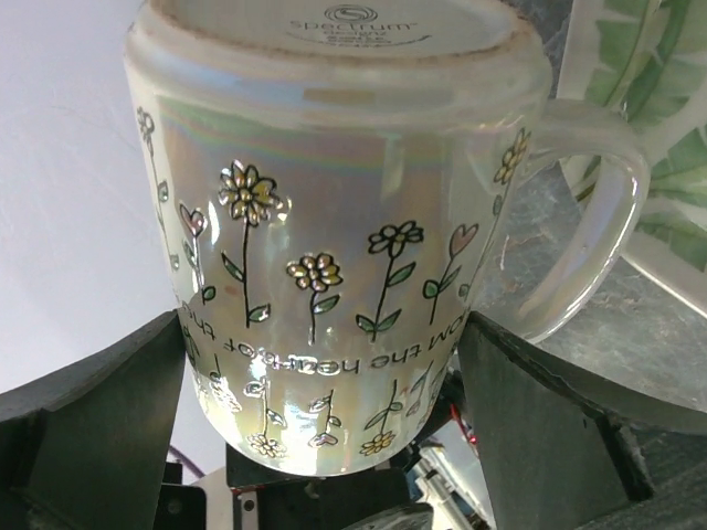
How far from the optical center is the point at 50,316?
26.83 inches

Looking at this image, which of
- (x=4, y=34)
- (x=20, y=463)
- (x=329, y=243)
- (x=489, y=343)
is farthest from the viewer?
(x=4, y=34)

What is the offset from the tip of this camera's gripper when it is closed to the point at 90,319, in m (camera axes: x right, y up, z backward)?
(-0.389, -0.065, -0.550)

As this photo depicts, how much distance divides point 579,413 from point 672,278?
90 mm

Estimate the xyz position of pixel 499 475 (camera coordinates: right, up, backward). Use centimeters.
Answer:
(3.4, -4.9, -11.4)

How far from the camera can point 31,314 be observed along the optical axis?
674mm

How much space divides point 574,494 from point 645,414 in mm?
19

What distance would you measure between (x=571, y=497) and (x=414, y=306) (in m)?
0.04

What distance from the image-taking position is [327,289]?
3.70 inches

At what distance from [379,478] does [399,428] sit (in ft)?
0.48

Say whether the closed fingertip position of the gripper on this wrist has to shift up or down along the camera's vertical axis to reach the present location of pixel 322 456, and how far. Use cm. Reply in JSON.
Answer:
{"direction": "down", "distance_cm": 3.6}

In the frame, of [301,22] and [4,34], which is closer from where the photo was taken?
[301,22]

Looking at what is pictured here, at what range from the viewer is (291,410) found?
4.69 inches

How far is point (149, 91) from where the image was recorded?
78mm

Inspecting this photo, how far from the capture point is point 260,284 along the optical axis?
0.09m

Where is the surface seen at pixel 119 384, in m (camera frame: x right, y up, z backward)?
(-0.048, -0.024, -0.094)

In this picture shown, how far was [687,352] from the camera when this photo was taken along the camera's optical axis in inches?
7.34

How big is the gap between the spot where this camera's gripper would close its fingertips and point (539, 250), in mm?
127

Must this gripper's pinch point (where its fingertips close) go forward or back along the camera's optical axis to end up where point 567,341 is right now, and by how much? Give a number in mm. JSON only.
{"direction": "forward", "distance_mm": 109}

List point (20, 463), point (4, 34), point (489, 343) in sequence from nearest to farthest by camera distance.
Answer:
point (20, 463), point (489, 343), point (4, 34)

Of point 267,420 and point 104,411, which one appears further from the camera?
point 267,420

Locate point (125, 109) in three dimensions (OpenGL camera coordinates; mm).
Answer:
(-339, 231, -689)

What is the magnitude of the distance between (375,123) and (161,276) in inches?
28.35

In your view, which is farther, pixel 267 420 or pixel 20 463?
pixel 267 420

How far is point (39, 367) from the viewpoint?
68.3 cm

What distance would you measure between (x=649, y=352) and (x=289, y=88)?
0.20 m

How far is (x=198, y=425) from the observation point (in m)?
0.76
